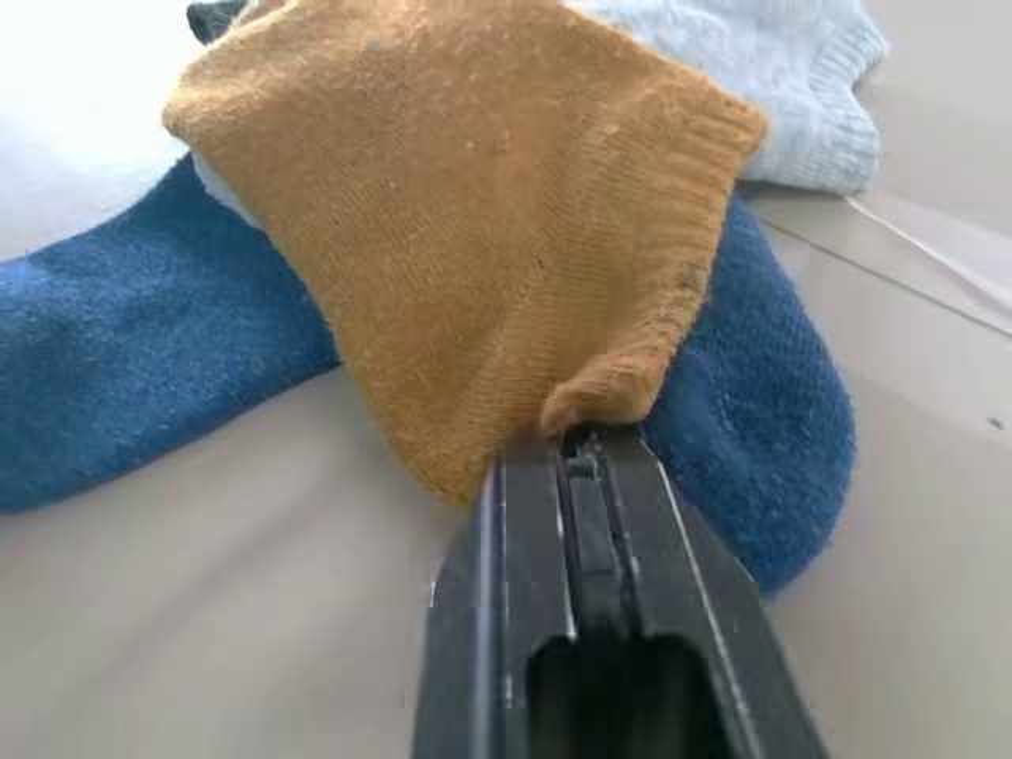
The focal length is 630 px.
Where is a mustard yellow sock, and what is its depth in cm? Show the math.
Location: (490, 182)
Edge pixels: (318, 302), (664, 60)
Size in pixels = √((664 - 318)² + (302 - 60)²) = 422 px
True size ≈ 7.9 cm
Distance = focal length · true size / size in pixels = 630 · 7.9 / 422 = 11.8 cm
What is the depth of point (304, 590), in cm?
10.7
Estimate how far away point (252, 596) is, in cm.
10.8
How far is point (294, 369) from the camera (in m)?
0.13
